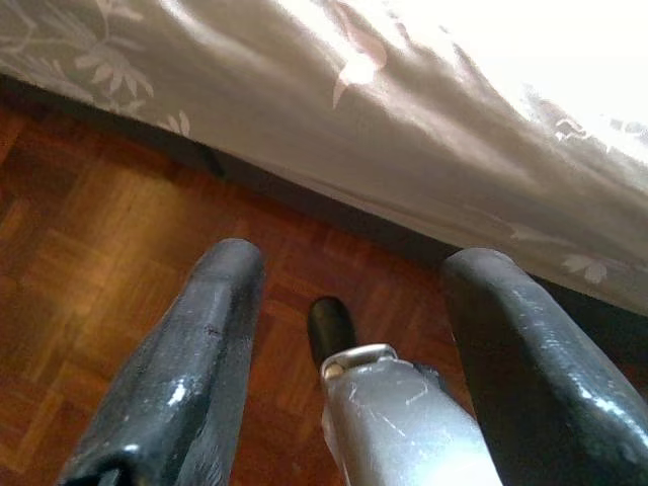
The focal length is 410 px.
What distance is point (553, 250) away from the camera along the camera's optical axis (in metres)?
0.358

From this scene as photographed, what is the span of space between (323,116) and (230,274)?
24.9 centimetres

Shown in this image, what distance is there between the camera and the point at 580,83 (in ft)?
0.855

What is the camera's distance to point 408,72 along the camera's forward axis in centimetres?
27.4

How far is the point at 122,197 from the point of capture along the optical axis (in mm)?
701

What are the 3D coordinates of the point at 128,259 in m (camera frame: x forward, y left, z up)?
(0.688, 0.324, -0.031)

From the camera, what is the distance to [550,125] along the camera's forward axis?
26.4cm

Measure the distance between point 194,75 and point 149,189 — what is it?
0.424 meters

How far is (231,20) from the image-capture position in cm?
28.6

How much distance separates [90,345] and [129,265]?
0.143 meters

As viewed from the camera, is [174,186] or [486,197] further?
[174,186]

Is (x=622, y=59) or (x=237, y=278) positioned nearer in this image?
(x=237, y=278)

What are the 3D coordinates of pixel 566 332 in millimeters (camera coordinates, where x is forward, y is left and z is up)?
(64, -39, -15)

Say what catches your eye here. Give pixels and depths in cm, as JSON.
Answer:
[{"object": "beige floral bedspread", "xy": [424, 133], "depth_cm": 28.8}, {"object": "parquet floor", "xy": [91, 244], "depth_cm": 69.2}]

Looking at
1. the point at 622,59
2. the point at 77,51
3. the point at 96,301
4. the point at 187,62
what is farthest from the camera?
the point at 96,301

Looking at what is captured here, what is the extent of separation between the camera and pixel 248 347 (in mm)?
83

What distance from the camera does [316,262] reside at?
0.683m

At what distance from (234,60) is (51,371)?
63.0 cm
